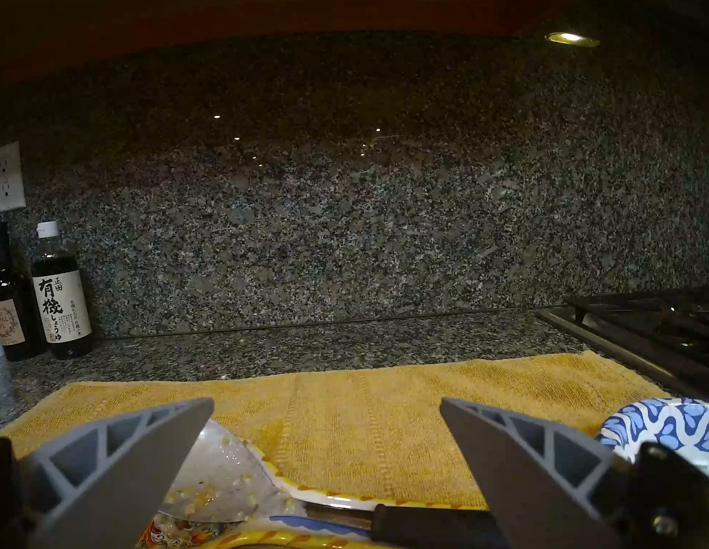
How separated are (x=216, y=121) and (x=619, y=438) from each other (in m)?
0.585

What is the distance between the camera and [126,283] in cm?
52.5

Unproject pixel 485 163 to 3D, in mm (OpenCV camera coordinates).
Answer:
(211, -179, 575)

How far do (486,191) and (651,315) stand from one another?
0.308 metres

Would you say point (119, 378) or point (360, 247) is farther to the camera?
point (360, 247)

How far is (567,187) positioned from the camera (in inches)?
23.61

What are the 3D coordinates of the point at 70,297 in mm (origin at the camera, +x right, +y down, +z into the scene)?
(-412, 28, 447)

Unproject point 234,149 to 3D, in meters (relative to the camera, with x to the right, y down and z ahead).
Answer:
(-0.178, -0.191, 0.519)

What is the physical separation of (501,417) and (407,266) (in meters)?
0.503

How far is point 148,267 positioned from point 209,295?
10.7 cm

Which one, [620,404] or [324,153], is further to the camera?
[324,153]

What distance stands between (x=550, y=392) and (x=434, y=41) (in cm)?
52.1

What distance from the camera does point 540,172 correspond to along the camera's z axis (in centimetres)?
59.0

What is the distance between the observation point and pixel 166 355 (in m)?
0.462

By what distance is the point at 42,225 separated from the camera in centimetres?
43.0

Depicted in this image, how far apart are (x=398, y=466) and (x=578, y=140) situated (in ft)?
2.043

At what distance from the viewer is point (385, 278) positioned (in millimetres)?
582

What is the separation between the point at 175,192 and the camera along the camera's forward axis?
516 millimetres

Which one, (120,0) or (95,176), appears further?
(95,176)

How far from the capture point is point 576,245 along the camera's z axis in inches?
24.37

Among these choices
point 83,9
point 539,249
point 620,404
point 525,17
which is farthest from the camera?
point 539,249

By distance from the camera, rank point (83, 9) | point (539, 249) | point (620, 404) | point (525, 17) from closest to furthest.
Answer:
1. point (620, 404)
2. point (83, 9)
3. point (525, 17)
4. point (539, 249)

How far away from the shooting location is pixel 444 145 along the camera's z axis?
0.561 meters
